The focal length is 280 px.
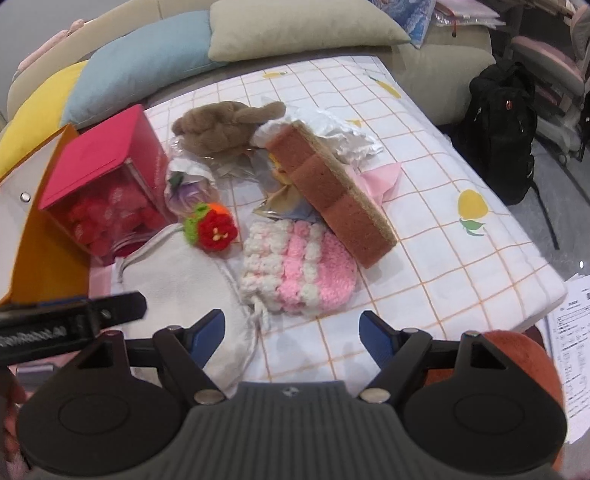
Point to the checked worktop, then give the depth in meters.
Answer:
(430,235), 0.258 meters

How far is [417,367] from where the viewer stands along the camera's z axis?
2.72 inches

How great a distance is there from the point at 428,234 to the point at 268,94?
34.8 cm

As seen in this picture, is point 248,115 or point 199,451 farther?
point 248,115

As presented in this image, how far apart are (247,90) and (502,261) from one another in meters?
0.47

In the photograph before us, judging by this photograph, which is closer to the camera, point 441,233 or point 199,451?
point 199,451

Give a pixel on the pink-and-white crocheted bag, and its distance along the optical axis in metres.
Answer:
(297,269), 0.220 metres

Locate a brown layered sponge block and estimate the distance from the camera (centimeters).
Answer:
(331, 193), 19.2 centimeters

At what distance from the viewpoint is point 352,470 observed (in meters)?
0.03

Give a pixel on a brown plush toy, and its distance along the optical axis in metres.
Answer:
(226,125), 0.258 metres

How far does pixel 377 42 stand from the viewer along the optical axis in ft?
1.68

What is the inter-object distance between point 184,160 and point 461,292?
0.29m

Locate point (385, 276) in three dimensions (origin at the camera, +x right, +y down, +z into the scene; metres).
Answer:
(0.081, 0.032, 0.243)

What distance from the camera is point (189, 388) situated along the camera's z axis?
5.8cm

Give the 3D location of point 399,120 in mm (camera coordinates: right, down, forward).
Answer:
(148, -168, 356)

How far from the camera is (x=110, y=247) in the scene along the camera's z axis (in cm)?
27.2

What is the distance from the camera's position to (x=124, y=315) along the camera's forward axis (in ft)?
0.48

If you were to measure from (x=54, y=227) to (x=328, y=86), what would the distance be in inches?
17.97

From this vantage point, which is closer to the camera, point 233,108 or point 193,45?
point 233,108

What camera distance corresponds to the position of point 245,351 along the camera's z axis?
21.6cm

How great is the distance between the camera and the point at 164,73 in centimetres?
49.0
